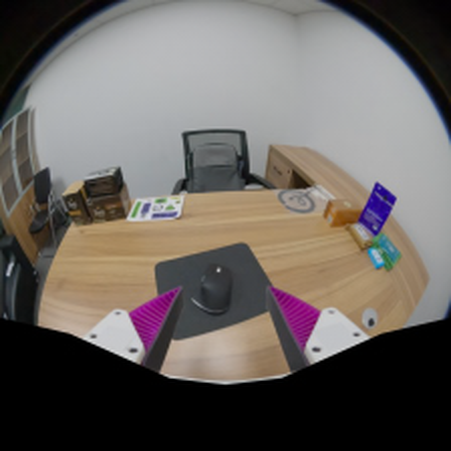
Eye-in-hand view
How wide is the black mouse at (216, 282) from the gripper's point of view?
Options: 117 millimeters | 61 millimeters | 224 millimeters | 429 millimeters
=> 61 millimeters
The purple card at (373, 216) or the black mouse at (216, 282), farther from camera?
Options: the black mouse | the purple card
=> the purple card
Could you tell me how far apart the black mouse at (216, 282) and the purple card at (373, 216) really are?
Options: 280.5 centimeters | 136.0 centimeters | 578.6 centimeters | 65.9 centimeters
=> 65.9 centimeters
